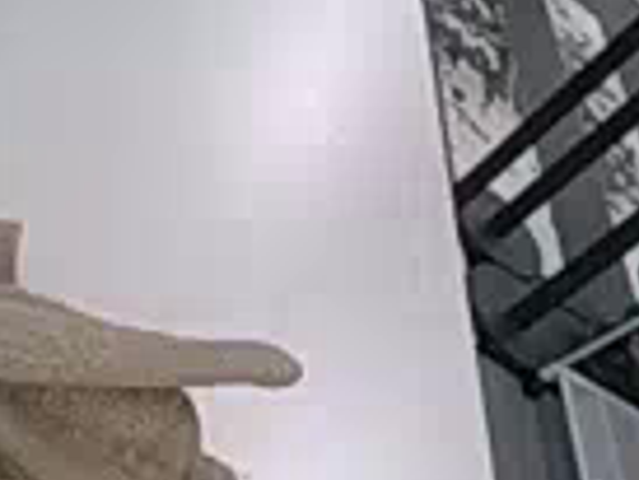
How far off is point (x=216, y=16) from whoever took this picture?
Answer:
Roughly 0.578 m
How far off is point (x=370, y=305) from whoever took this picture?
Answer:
Roughly 0.492 m
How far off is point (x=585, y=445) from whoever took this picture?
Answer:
Roughly 2.069 m
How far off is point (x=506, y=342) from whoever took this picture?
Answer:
Roughly 2.199 m
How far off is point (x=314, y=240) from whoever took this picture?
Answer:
Roughly 0.500 m
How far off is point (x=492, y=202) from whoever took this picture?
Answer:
Roughly 2.624 m
